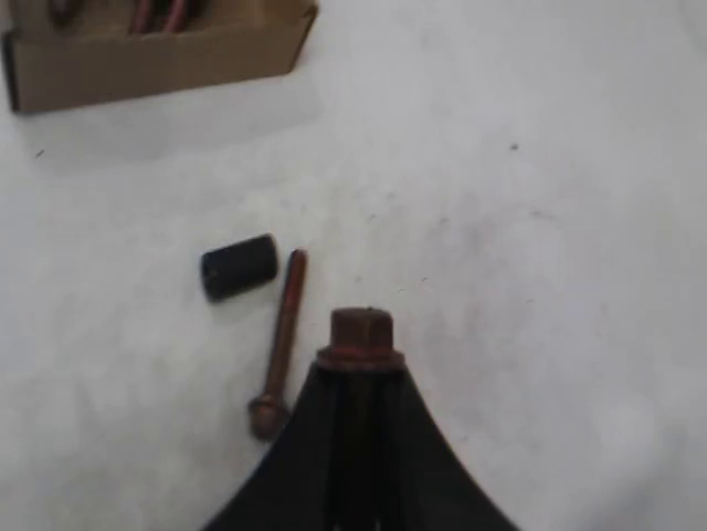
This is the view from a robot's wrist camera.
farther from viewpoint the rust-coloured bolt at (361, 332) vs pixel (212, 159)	Pixel (212, 159)
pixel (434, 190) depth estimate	0.28 metres
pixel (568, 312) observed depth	0.28 metres
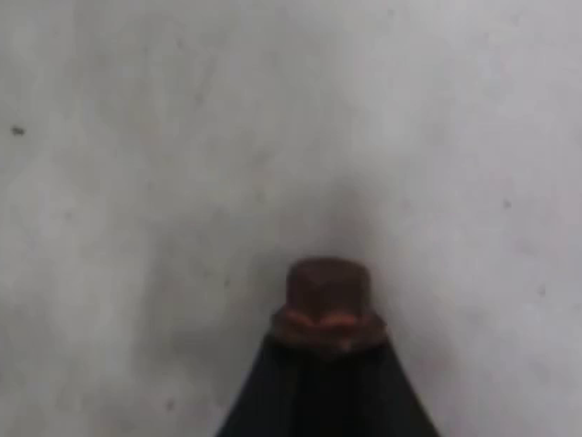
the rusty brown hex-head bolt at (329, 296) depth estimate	0.10 metres
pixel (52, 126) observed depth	0.11 metres
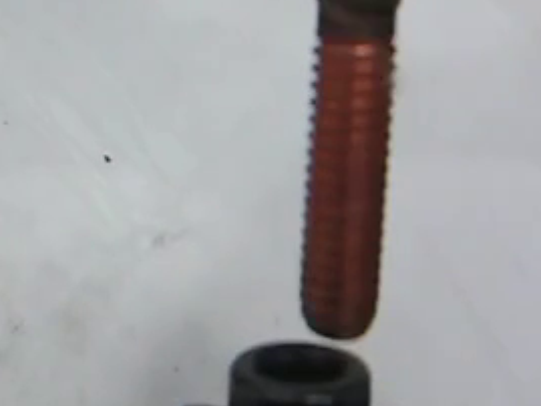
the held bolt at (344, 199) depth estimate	0.11 metres
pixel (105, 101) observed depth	0.43 metres
